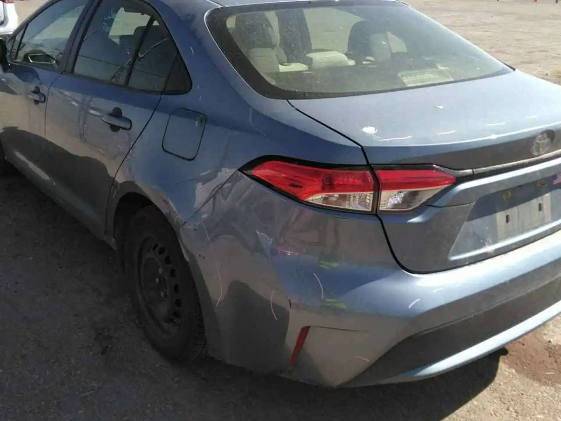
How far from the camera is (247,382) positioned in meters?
2.77

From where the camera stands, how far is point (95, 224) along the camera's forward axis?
10.6 feet

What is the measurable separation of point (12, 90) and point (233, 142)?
258 cm

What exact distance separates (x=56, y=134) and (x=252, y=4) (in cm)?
144

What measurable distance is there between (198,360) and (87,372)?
498 mm

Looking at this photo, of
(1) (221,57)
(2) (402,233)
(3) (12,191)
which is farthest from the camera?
(3) (12,191)

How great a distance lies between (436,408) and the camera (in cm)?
269

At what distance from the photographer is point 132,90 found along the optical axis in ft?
9.24

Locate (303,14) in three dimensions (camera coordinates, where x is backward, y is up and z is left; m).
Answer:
(-2.98, 0.95, -0.11)

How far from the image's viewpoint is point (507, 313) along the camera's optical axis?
229cm

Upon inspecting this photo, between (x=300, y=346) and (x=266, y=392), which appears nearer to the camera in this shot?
(x=300, y=346)

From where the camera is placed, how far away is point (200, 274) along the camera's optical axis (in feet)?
7.79

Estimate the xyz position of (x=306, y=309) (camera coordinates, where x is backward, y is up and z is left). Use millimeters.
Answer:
(-2052, -321, -84)

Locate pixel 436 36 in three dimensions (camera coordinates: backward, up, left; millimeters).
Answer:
(-3111, 866, -777)

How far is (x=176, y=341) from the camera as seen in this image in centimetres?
270

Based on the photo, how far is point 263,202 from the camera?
6.84 feet

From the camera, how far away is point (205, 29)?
102 inches

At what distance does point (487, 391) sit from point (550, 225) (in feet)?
2.69

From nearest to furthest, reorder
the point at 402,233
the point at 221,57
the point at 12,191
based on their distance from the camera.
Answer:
the point at 402,233, the point at 221,57, the point at 12,191

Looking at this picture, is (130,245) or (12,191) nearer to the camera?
(130,245)

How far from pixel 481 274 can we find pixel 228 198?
898 millimetres

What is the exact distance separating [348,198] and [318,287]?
0.99 feet
